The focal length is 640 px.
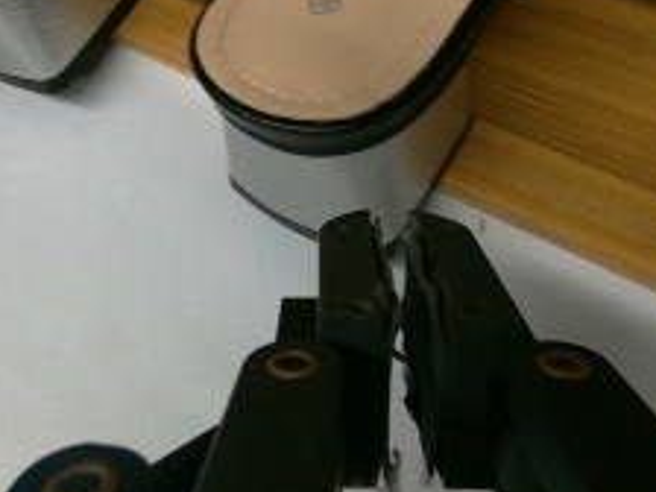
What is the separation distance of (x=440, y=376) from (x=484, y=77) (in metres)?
0.126

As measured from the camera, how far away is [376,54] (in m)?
0.124

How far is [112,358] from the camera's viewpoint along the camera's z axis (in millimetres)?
172

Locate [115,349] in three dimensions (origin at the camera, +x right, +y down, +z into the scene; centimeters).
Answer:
(-5.7, 2.8, 17.3)

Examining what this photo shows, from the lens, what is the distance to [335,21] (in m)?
0.128

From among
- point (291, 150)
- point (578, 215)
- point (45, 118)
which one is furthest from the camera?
point (45, 118)

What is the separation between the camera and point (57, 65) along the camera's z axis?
0.616 ft

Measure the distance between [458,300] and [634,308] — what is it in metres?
0.099

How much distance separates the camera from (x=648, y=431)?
6.1 cm

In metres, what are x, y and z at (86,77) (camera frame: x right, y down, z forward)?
(-0.080, -0.056, 0.209)

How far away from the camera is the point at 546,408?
6.5cm

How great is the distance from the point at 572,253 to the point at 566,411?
107 millimetres

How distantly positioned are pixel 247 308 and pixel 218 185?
39 millimetres

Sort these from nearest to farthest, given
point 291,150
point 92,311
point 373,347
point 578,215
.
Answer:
point 373,347 → point 291,150 → point 578,215 → point 92,311

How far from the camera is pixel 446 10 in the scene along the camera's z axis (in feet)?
0.419

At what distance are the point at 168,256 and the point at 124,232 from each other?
0.054 ft

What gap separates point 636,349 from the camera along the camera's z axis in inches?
6.01

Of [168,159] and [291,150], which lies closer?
[291,150]

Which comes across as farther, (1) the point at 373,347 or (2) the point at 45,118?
(2) the point at 45,118

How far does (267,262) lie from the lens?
0.175 m

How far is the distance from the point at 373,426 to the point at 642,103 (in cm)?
13.6

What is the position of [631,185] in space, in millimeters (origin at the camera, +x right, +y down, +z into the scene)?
(76, -15, 158)

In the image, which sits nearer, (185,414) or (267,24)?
(267,24)
